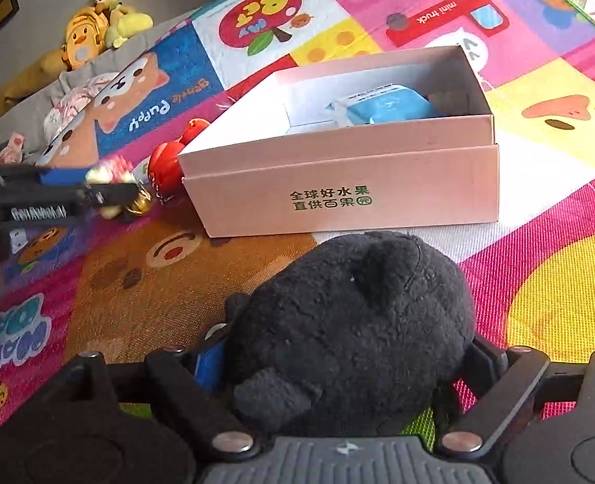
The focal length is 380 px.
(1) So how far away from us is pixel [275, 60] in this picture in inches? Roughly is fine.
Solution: It's roughly 19 inches from the lens.
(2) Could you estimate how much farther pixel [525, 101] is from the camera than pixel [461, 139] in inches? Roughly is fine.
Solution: My estimate is 6 inches.
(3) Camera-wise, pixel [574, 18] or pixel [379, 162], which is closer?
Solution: Pixel [379, 162] sits closer.
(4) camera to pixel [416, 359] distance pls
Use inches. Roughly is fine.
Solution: 4 inches, roughly.
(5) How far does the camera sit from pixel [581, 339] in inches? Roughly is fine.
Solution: Roughly 5 inches from the viewpoint.
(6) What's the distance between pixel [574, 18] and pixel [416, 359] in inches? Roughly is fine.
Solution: approx 22 inches
